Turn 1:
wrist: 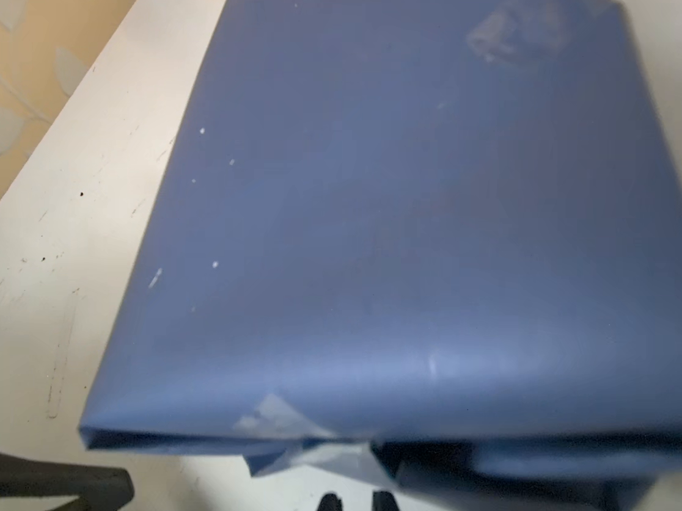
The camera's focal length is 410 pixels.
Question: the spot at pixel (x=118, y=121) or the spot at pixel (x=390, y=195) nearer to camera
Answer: the spot at pixel (x=390, y=195)

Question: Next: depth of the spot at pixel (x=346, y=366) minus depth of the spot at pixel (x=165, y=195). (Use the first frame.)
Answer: about -6.1 centimeters

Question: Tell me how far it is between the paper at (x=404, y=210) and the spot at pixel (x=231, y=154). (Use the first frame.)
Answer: about 6.3 centimeters

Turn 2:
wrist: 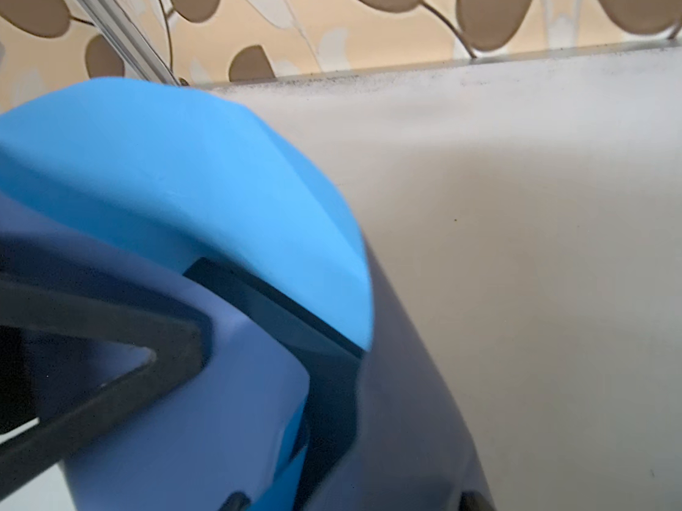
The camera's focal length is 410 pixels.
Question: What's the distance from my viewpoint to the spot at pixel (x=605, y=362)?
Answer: about 20.2 centimeters

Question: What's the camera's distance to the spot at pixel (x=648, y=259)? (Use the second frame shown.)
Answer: about 22.1 centimeters

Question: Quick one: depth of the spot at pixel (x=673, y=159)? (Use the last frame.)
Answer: about 24.8 centimeters

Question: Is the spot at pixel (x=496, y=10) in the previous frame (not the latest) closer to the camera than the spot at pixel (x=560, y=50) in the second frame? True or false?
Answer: true

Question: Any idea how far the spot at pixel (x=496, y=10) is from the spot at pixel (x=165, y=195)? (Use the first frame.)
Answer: about 10.1 centimeters

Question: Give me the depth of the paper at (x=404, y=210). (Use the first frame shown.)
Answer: about 7.7 centimeters

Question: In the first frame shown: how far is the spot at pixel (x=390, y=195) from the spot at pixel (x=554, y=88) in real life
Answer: about 3.5 centimeters

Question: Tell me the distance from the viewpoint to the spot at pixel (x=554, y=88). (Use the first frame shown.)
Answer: about 7.6 centimeters

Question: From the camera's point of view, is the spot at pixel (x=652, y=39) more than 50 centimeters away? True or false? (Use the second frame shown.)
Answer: false

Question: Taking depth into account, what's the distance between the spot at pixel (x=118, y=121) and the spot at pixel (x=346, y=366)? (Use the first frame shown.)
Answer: about 42.9 centimeters

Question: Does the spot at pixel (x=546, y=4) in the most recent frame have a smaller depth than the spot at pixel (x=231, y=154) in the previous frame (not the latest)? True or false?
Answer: false

